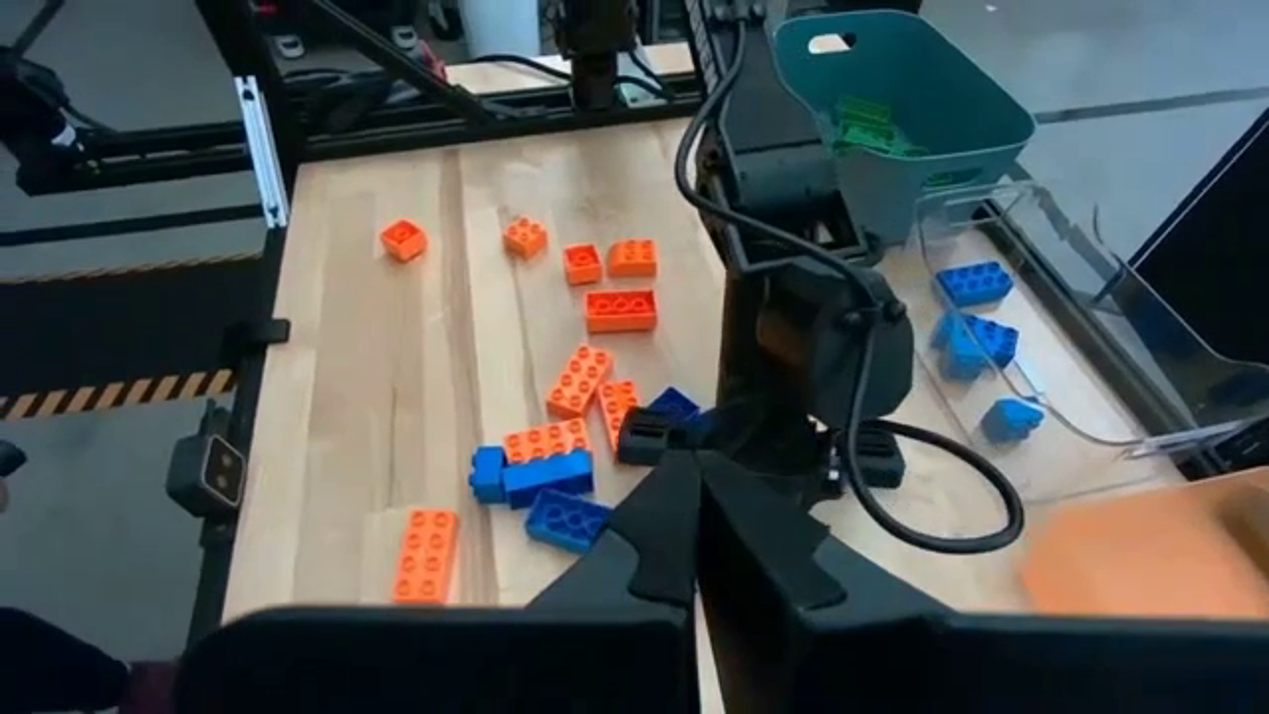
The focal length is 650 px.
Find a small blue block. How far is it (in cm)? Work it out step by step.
Pixel: (562, 473)
Edges: (504, 490), (592, 468)
Size in the image = sqrt((592 - 504)**2 + (490 - 468)**2) = 91 px
Actual size ~ 6.5 cm
Depth = focal length * actual size / size in the image = 650 * 6.5 / 91 = 46.4 cm
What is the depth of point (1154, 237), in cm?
157.0
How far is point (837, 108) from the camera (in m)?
0.765
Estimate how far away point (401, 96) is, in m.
0.791
